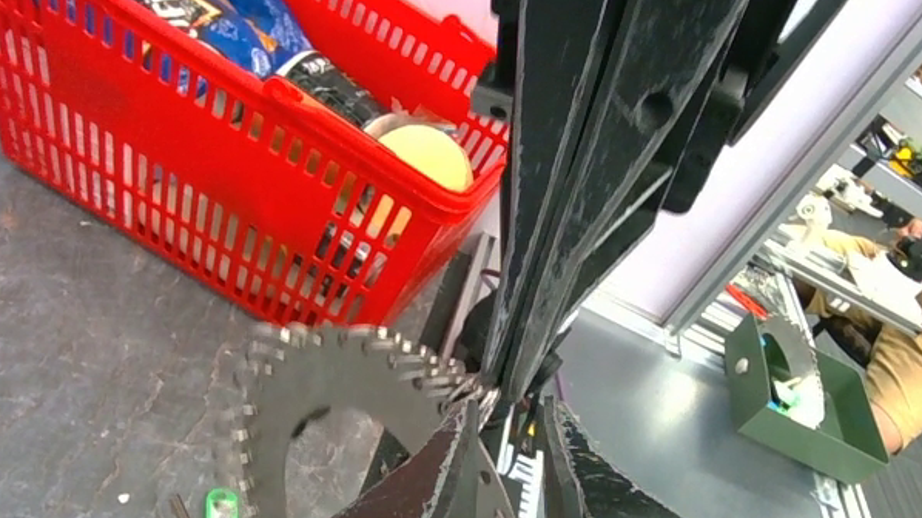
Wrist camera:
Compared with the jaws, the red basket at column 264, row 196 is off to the left.
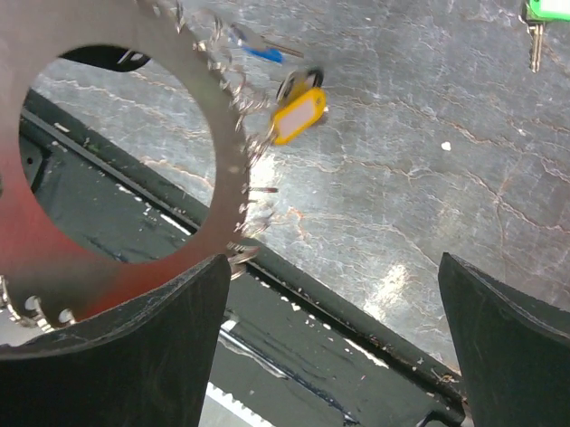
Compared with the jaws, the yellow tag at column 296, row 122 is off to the left.
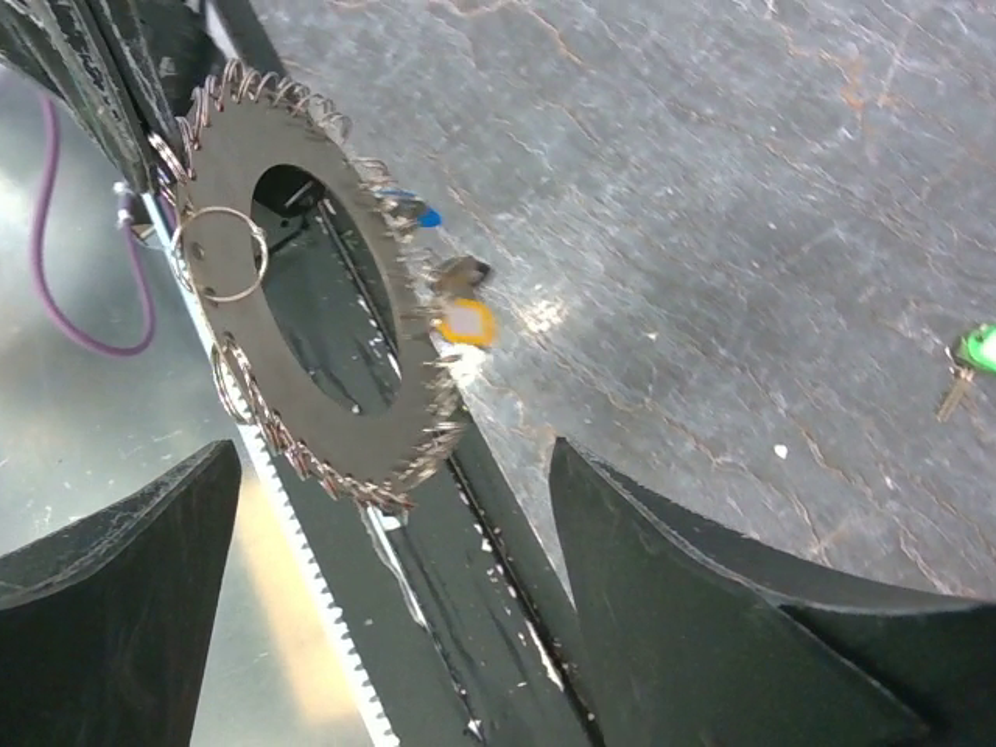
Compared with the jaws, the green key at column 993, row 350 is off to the right.
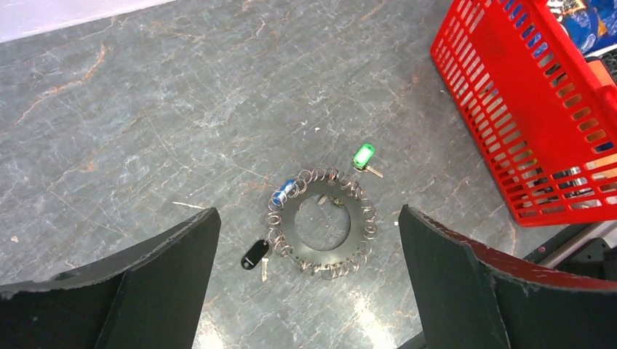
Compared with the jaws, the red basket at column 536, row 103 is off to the right.
